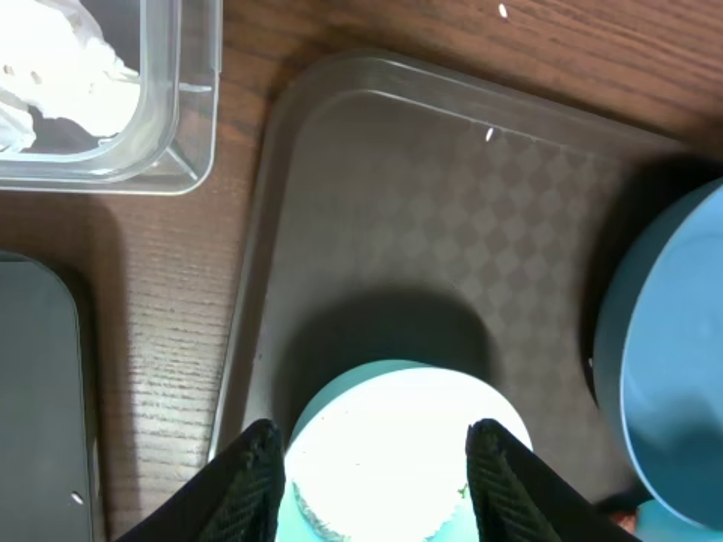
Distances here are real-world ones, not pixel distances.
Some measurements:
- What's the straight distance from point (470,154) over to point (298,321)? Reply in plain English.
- The straight-line distance between point (470,154) and point (298,321) is 0.117 m.
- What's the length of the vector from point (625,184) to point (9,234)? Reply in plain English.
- Point (9,234) lies at a distance from point (625,184) of about 0.299 m.
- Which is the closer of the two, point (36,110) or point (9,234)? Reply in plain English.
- Of point (36,110) and point (9,234), the shallower in depth is point (36,110).
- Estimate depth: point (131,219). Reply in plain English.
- From the viewpoint of this photo, point (131,219) is 0.214 m away.
